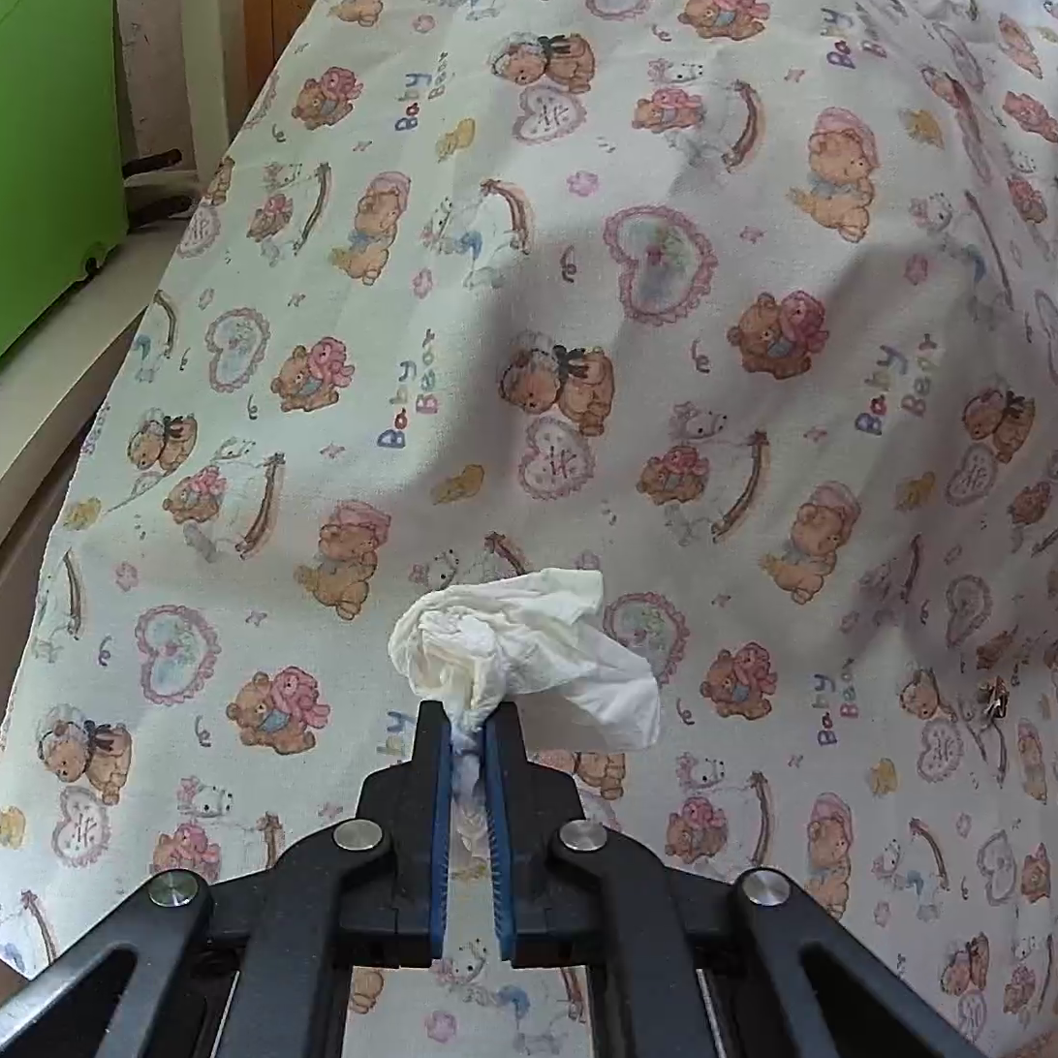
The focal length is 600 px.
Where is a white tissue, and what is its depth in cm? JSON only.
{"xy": [471, 646], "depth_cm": 11.3}
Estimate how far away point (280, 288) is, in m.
0.21
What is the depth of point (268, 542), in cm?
19.4
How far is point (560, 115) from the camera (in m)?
0.16
